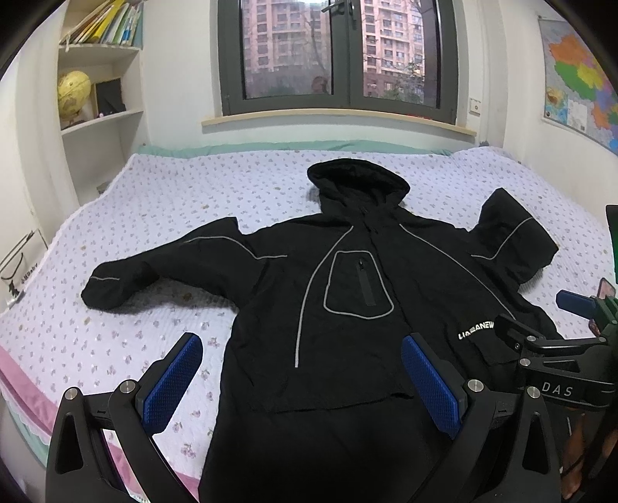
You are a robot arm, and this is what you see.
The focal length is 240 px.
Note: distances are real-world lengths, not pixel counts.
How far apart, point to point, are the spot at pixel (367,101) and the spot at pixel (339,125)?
About 24.5 cm.
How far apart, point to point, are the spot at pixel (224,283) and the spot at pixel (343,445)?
About 27.5 cm.
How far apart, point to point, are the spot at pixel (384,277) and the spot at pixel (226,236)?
About 29.0 cm.
